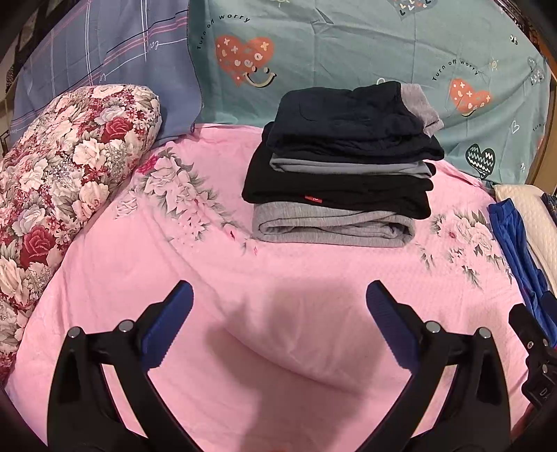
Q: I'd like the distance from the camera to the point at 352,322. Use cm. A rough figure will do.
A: ~21 cm
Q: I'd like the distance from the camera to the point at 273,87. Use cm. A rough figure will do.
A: ~44 cm
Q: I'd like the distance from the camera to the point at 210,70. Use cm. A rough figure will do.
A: ~43 cm
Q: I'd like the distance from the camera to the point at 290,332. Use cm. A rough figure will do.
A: ~20 cm
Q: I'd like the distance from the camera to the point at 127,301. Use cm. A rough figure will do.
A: ~20 cm
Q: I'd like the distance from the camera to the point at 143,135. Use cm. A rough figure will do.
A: ~37 cm
